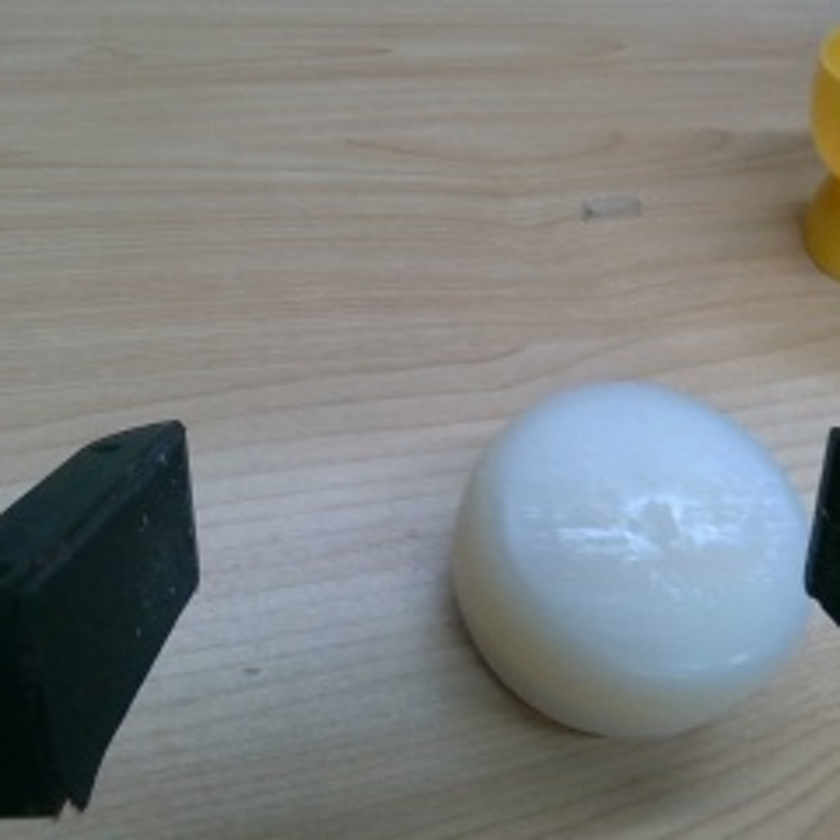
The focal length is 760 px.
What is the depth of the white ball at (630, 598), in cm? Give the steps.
True size ≈ 6.5 cm
Opposite edges: (630, 386), (630, 733)
Size in the image = 733 - 386 = 347 px
Depth = focal length · true size / size in the image = 760 · 6.5 / 347 = 14.2 cm
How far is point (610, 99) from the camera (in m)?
0.285
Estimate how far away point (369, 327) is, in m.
0.205
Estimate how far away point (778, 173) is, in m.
0.269
